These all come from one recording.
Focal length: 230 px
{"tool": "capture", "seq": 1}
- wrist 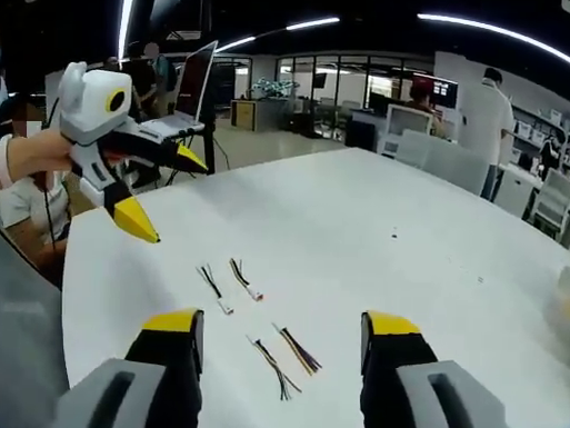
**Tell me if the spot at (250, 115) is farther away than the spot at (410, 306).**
Yes.

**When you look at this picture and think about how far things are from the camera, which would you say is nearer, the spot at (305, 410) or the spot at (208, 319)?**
The spot at (305, 410).

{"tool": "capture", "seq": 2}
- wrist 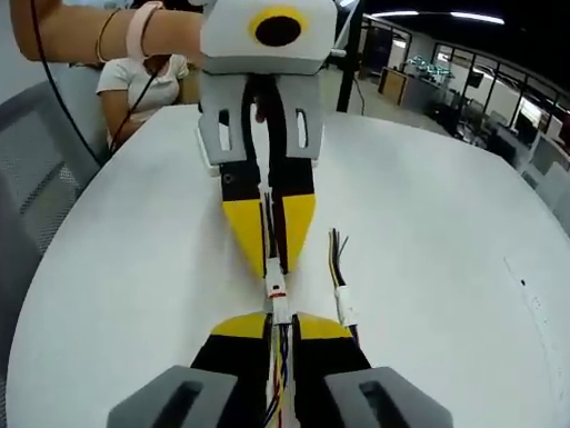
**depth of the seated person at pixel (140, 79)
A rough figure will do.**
Roughly 55 cm.

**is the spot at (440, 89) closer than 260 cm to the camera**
No.

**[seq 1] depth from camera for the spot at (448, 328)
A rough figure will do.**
Roughly 25 cm.

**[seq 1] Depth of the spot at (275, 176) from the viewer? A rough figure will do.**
Roughly 69 cm.

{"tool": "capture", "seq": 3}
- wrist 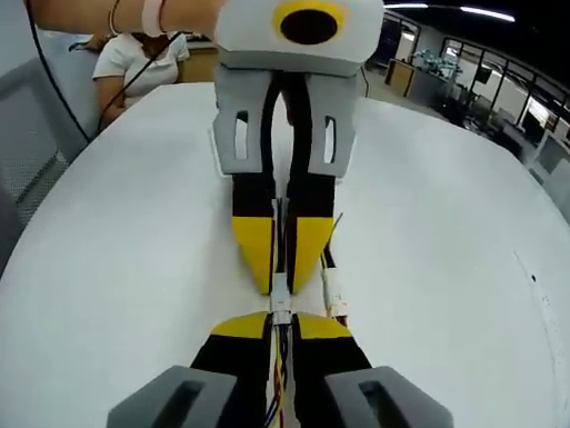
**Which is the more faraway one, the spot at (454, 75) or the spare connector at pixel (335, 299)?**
The spot at (454, 75).

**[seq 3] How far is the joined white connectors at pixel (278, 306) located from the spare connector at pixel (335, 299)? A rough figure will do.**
Roughly 4 cm.

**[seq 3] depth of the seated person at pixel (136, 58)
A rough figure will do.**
Roughly 50 cm.

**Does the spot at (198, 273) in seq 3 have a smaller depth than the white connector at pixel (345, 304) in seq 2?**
Yes.

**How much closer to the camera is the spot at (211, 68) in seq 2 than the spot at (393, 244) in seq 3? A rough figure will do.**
6 cm.

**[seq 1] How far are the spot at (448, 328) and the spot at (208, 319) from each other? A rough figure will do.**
Roughly 33 cm.

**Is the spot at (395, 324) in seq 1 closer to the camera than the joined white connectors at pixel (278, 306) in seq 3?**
Yes.

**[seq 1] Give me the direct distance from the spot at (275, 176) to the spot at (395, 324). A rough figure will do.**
Roughly 63 cm.

